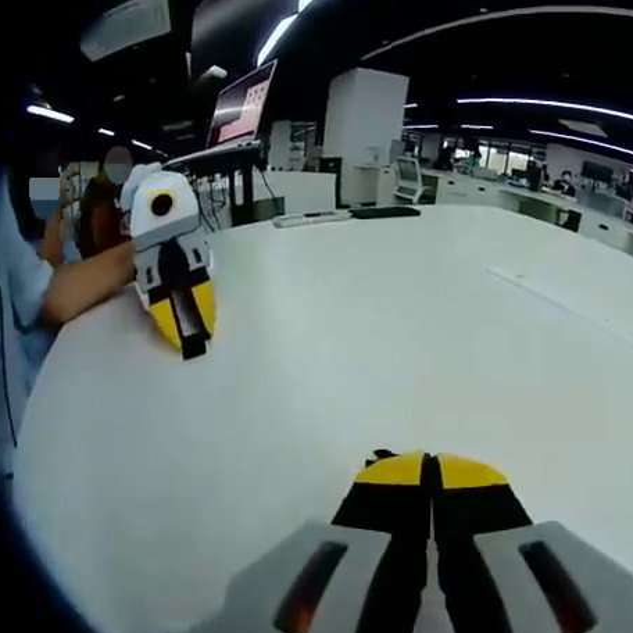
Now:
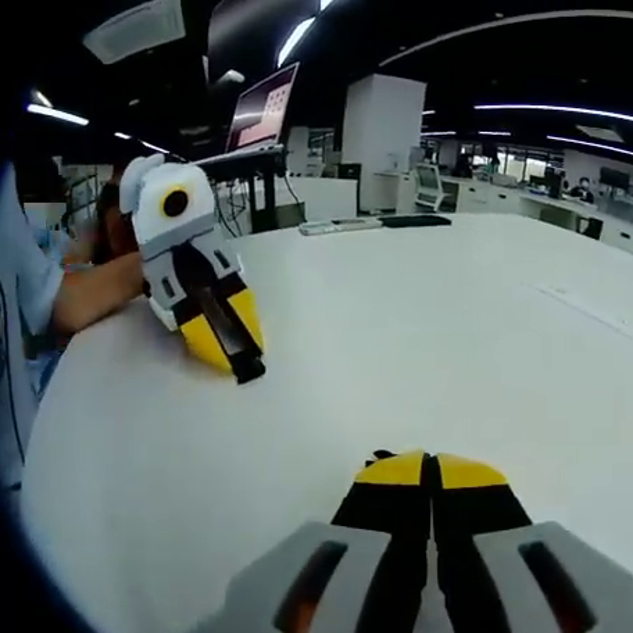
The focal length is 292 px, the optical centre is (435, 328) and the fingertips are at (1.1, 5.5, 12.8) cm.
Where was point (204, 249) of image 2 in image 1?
[186, 246]
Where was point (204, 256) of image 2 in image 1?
[184, 252]
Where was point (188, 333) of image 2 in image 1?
[157, 316]
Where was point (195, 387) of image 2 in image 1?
[179, 373]
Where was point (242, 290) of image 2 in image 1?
[205, 282]
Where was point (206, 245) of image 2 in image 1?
[188, 243]
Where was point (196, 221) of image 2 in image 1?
[180, 221]
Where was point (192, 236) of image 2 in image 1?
[177, 235]
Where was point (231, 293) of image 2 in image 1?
[195, 283]
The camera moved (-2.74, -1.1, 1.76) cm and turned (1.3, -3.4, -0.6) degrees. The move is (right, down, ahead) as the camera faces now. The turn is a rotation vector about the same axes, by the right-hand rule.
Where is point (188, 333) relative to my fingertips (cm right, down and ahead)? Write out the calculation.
Match in image 1: (157, 316)
Lens distortion: too large to triangulate
Depth ≈ 14.7 cm
Right of the camera ≈ -17.0 cm
Down from the camera ≈ 0.4 cm
From the fingertips = (right, down, depth) - fingertips = (-17.0, 0.4, 14.7) - (1.1, 5.5, 12.8) = (-18.1, -5.1, 1.9) cm
Between the fingers? no
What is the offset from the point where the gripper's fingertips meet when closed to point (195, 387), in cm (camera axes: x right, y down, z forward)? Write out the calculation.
Match in image 1: (179, 373)
Lens distortion: too large to triangulate
Depth ≈ 14.2 cm
Right of the camera ≈ -16.0 cm
Down from the camera ≈ 4.0 cm
From the fingertips = (right, down, depth) - fingertips = (-16.0, 4.0, 14.2) - (1.1, 5.5, 12.8) = (-17.1, -1.5, 1.4) cm
Between the fingers? no
